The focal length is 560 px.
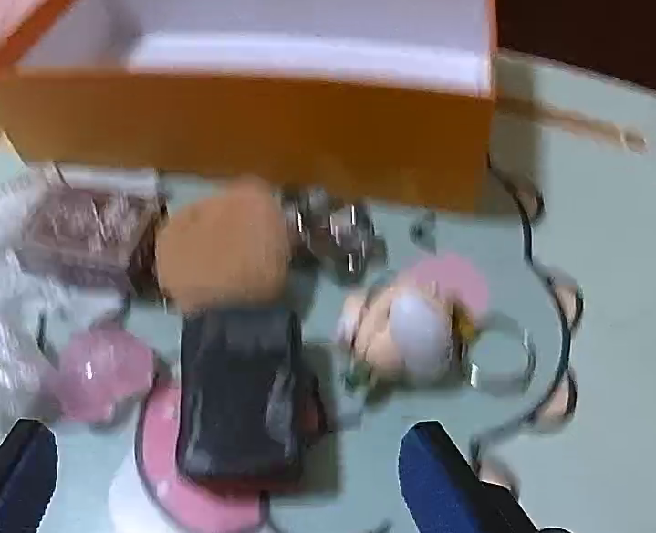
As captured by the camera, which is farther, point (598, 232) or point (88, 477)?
point (598, 232)

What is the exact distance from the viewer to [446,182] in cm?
17.1

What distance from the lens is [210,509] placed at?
13.1 centimetres

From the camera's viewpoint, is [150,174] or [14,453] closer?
[14,453]

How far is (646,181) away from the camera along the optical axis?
184 mm

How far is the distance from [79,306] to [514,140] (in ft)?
0.52

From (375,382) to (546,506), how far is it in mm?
60

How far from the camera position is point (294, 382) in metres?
0.13

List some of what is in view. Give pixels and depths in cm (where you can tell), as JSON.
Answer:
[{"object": "open orange box", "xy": [253, 99]}, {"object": "tan plush ball", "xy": [221, 245]}, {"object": "black case", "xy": [241, 402], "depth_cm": 12.2}, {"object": "small doll", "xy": [399, 325]}]

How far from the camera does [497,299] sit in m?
0.17

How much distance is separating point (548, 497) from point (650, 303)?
0.07m

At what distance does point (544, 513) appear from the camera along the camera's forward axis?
5.28 inches

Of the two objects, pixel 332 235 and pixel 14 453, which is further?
pixel 332 235

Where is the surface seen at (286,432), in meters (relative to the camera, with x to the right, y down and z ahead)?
(-0.008, 0.036, 0.120)

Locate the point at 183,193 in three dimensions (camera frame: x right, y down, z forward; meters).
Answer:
(-0.049, -0.025, 0.188)

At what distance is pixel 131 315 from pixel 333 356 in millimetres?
62

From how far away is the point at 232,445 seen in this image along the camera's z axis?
117 millimetres

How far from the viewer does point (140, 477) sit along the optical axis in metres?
0.14
